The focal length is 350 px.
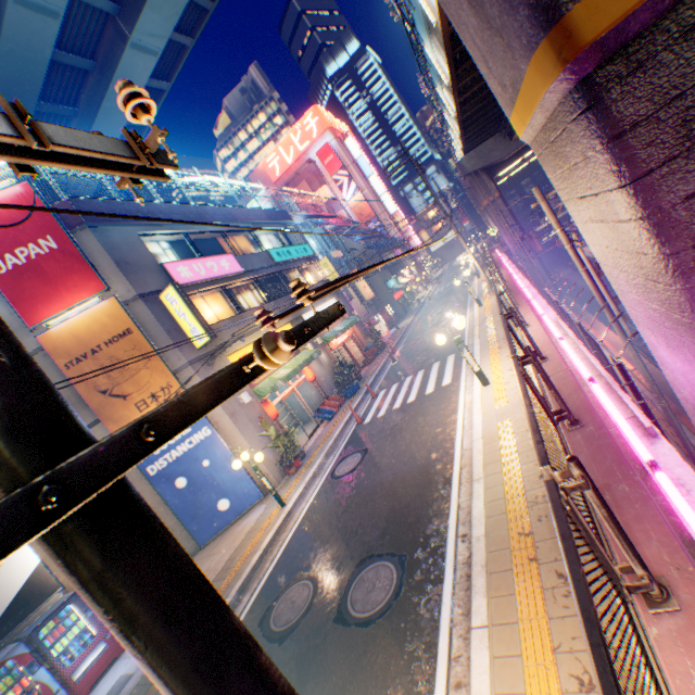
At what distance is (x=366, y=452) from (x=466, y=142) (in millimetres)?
25297

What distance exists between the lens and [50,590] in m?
9.11

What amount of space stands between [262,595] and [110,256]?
12.0 metres

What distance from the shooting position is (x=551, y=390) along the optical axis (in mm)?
4770

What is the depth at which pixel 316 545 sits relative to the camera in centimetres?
847

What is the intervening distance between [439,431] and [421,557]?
4.16 meters

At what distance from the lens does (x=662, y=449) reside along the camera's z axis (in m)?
4.59

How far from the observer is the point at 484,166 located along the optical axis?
30.0 meters

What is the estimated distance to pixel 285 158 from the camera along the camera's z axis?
57688 millimetres

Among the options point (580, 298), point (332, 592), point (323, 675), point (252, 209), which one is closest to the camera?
point (323, 675)

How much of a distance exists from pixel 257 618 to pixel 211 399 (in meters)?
8.56

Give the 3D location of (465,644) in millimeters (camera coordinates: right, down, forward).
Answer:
(1483, 3739, 4375)

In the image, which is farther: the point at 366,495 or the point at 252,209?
the point at 252,209

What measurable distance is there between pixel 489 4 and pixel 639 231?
9.05 ft

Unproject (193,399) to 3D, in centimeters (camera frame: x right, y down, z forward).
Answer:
(-44, 15, 100)

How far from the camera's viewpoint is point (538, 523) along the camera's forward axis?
5027 mm

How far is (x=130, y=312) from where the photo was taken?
1248cm

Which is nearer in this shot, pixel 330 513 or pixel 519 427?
pixel 519 427

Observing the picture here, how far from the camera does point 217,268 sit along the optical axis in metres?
16.6

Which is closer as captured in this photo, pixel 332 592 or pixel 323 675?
pixel 323 675

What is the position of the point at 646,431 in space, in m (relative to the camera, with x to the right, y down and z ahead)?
(4.30, 1.21, 4.99)

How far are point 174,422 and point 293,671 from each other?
6884 millimetres

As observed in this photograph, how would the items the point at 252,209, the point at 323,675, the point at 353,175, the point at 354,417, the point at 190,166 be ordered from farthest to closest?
1. the point at 190,166
2. the point at 353,175
3. the point at 252,209
4. the point at 354,417
5. the point at 323,675
